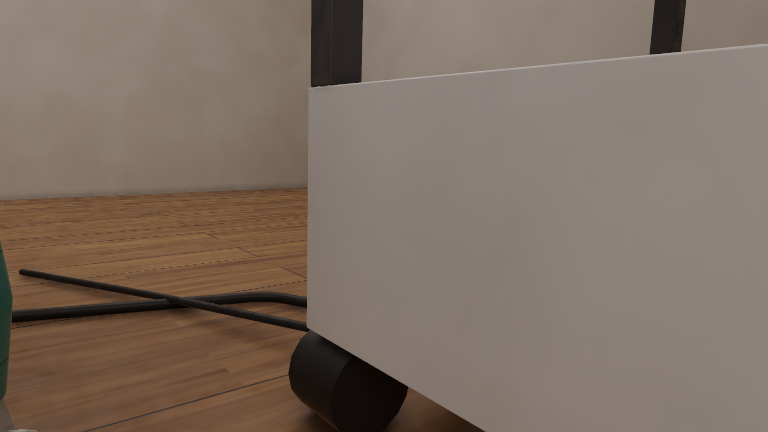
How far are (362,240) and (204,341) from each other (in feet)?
1.659

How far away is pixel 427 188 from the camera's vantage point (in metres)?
0.492

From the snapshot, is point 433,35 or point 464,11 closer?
point 464,11

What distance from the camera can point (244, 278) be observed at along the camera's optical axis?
1.352m

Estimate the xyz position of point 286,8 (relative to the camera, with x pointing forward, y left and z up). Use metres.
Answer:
(3.352, 0.606, 1.290)

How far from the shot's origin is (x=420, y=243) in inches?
19.87

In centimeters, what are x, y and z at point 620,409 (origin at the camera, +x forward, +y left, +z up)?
(35.9, -15.7, -12.9)

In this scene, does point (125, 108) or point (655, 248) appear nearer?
point (655, 248)

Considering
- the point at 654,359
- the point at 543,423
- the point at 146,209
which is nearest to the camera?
the point at 654,359

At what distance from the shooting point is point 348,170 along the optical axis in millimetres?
589

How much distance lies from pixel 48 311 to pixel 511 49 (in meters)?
1.973

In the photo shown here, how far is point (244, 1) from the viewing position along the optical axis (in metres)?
3.183

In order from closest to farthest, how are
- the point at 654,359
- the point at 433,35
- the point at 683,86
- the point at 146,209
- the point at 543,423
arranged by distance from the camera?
1. the point at 683,86
2. the point at 654,359
3. the point at 543,423
4. the point at 146,209
5. the point at 433,35

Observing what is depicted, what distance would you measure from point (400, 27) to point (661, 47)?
1.963 metres

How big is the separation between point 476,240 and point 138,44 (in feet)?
9.619

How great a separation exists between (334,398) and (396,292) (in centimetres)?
17.0

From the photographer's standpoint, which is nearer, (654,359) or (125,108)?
(654,359)

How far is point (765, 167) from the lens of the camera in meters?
0.285

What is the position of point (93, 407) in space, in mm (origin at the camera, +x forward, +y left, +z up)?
(712, 383, -253)

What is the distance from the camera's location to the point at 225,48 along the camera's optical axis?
3.151 metres

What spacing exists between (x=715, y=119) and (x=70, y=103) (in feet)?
9.920

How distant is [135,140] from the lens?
291.7cm

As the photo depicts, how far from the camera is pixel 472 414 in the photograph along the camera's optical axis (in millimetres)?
467
